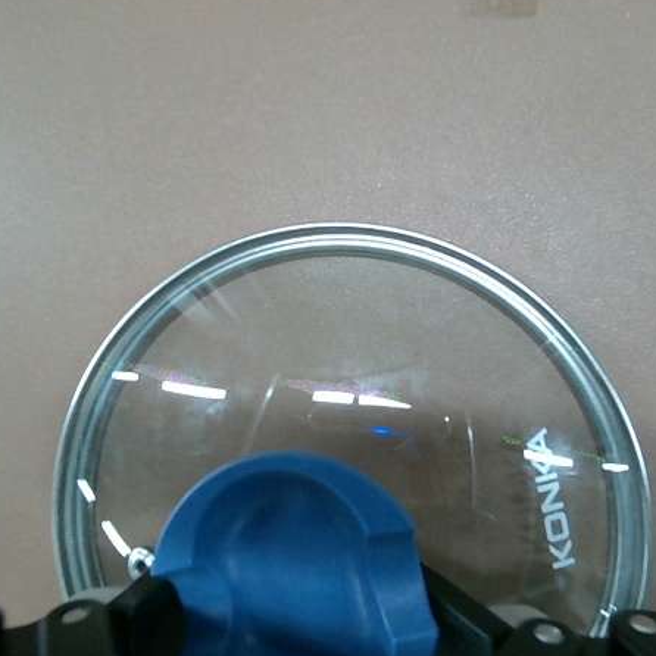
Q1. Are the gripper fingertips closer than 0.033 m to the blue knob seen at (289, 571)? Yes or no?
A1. no

